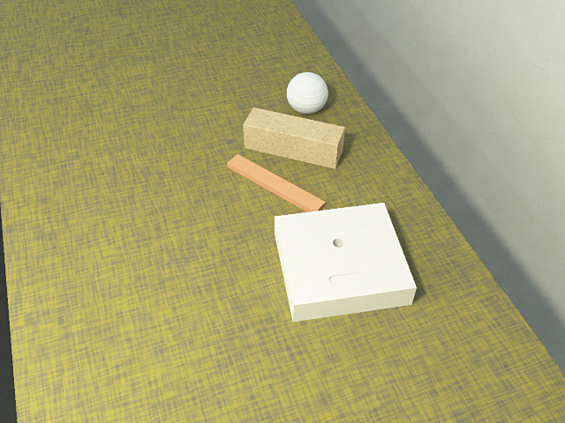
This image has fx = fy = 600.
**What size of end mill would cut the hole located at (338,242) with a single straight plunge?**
0.5 inches.

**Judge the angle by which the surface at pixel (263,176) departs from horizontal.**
1°.

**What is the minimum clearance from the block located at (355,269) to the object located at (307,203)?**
0.8 inches.

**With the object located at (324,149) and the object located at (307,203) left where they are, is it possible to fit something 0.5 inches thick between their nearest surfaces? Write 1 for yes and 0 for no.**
1

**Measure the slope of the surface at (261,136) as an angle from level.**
90°.

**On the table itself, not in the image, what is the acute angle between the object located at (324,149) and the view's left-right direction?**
19°.

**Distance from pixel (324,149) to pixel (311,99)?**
3.6 inches.

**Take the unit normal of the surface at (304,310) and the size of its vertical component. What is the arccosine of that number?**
90°.

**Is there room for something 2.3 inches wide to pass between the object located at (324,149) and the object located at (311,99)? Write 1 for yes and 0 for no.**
0

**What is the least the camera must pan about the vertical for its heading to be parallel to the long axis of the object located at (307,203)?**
53°.

